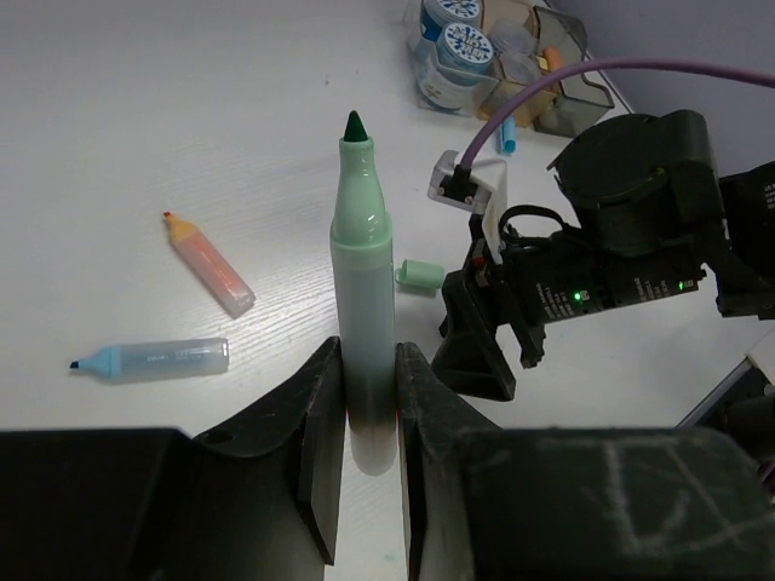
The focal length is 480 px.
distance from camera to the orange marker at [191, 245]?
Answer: Around 0.373 meters
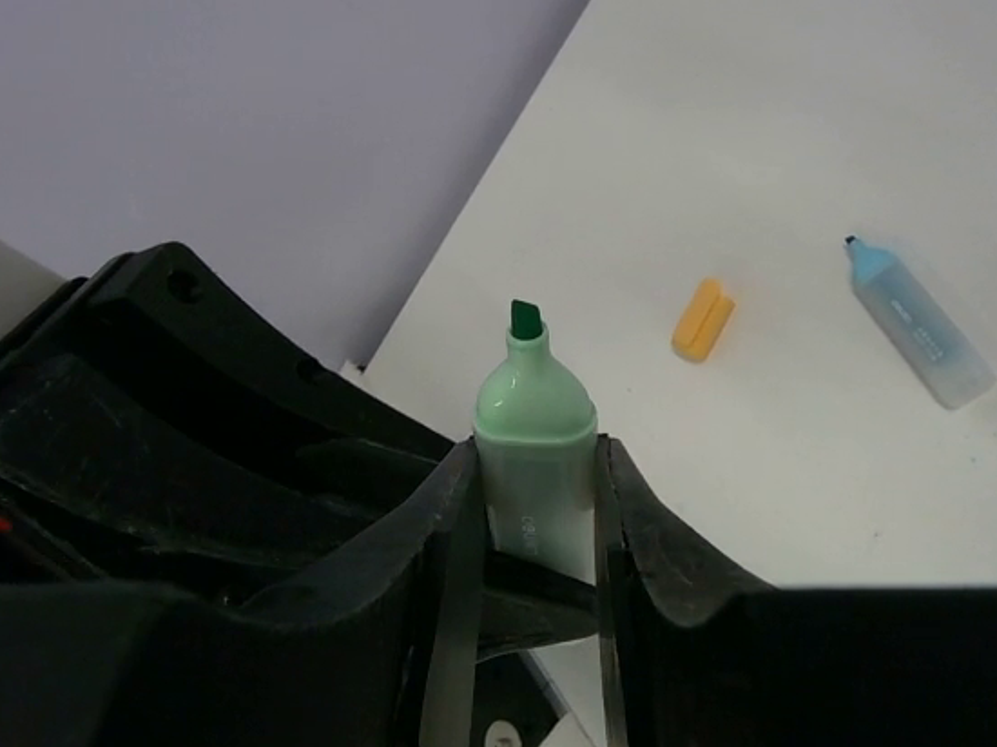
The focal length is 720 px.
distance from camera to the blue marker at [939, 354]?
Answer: Around 0.315 meters
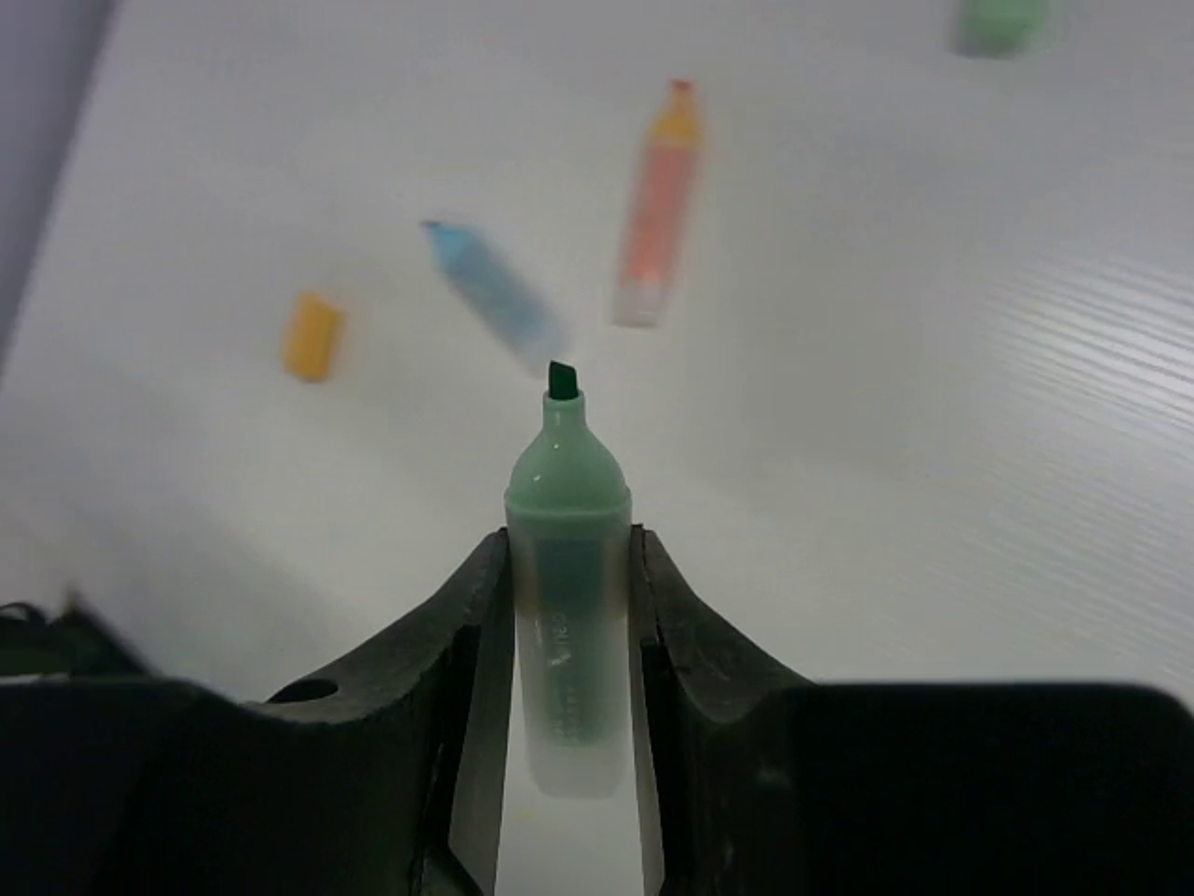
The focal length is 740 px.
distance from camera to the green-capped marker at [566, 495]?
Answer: Around 0.134 meters
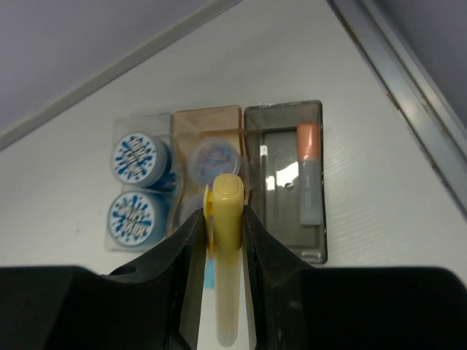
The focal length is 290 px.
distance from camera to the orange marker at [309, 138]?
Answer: Around 0.312 meters
